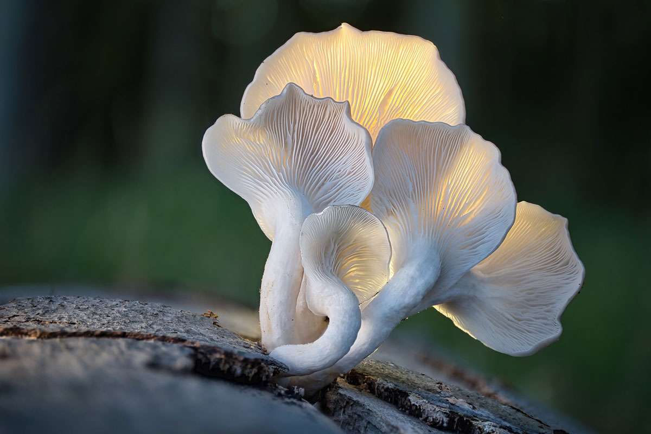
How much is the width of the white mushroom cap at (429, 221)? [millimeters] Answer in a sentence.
Side to side, the width of the white mushroom cap at (429, 221) is about 35 mm.

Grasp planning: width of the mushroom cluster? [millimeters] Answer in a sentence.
The estimated width of the mushroom cluster is 104 mm.

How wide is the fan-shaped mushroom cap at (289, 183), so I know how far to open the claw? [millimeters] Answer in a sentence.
The real width of the fan-shaped mushroom cap at (289, 183) is roughly 42 mm.

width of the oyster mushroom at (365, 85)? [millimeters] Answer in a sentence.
The oyster mushroom at (365, 85) measures 54 mm across.

